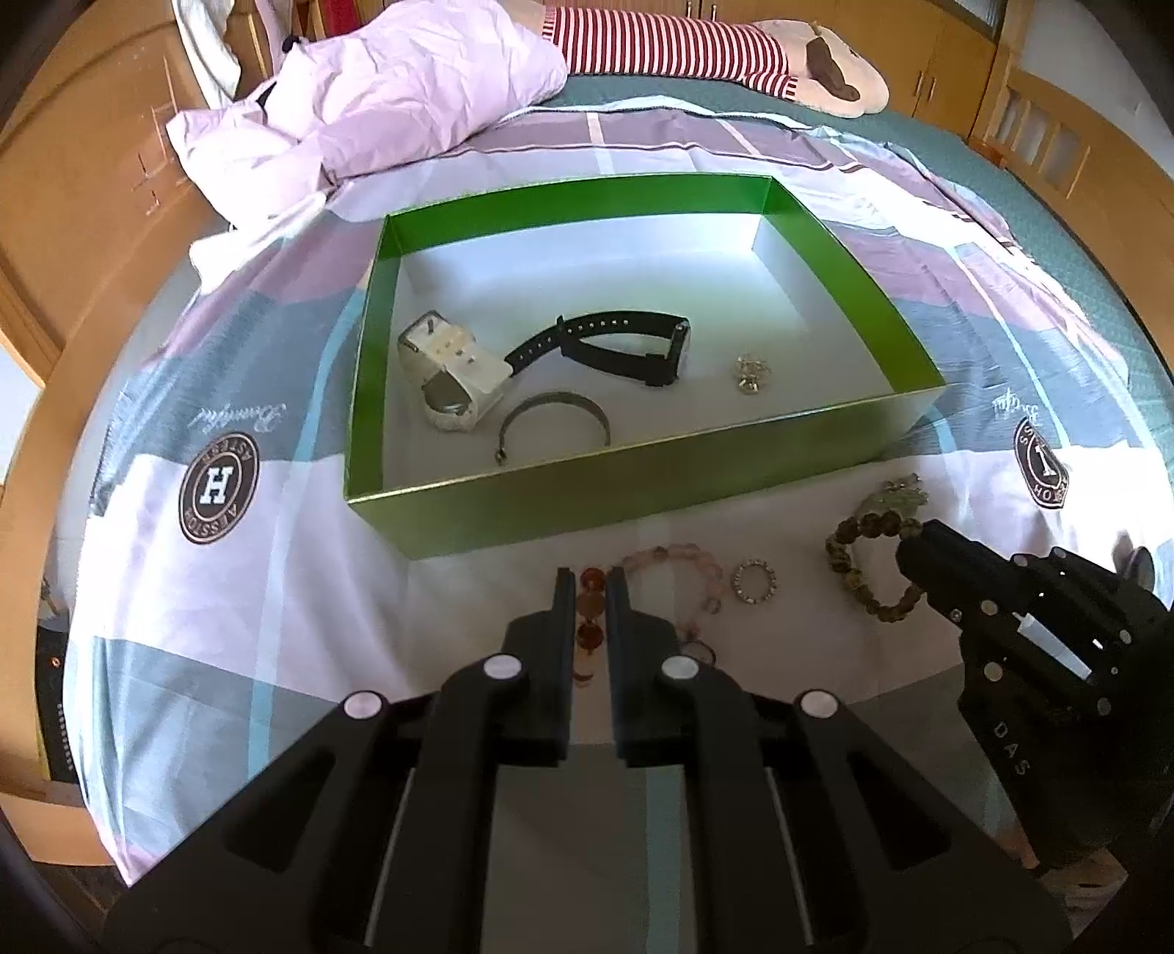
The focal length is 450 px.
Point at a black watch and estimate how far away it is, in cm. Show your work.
Pixel: (654, 369)
Edge pixels: (527, 340), (683, 351)
Size in the image = sqrt((683 - 527)**2 + (351 - 340)**2) = 156 px
Physical size ~ 8.8 cm
Depth = focal length * physical size / size in the image = 450 * 8.8 / 156 = 25.4 cm
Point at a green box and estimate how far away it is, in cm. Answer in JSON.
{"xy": [642, 478], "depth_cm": 17.5}
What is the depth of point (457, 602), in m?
0.19
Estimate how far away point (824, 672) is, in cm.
17.5
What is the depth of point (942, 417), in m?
0.24
